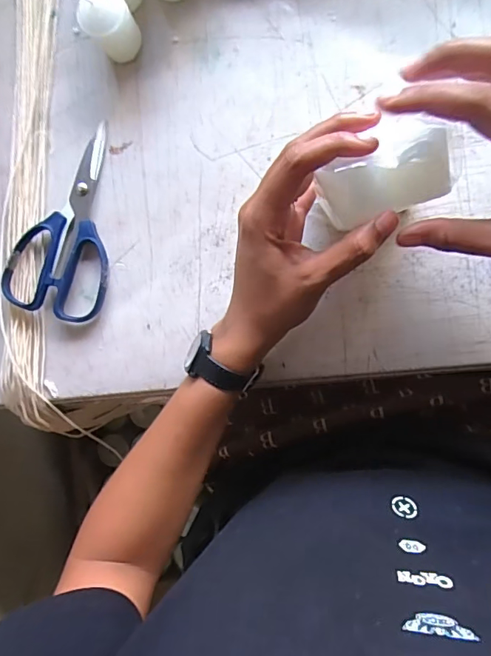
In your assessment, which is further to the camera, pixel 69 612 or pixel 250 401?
pixel 250 401

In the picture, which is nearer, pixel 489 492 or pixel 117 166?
pixel 489 492

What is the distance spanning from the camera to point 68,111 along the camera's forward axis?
1.348 ft

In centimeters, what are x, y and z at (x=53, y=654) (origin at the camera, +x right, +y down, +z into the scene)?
(-10.5, 17.8, 25.7)

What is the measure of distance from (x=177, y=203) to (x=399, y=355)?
0.22 meters

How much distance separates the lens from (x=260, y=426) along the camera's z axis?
0.48 m

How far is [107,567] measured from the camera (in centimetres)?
33.9

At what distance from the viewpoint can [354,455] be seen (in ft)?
1.32

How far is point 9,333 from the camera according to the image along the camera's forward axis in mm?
405

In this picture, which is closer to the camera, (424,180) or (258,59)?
(424,180)

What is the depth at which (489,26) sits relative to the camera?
1.179 ft

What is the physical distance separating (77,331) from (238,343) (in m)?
0.17

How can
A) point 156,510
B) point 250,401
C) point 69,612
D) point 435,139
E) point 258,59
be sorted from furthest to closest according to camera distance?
point 250,401 > point 258,59 > point 156,510 > point 69,612 > point 435,139

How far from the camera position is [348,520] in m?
0.30

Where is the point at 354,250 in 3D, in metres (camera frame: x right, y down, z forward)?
(0.062, -0.044, 0.267)

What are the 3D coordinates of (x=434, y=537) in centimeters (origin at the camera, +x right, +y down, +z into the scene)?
(11.8, 13.0, 29.2)

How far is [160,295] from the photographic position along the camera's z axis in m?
0.40

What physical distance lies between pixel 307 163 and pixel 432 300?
0.17 meters

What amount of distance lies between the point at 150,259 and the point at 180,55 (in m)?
0.17

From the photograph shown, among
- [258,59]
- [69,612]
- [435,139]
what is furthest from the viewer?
[258,59]

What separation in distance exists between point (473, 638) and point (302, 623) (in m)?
0.07

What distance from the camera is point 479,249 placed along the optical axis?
255 mm

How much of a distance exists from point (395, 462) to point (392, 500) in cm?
6.9
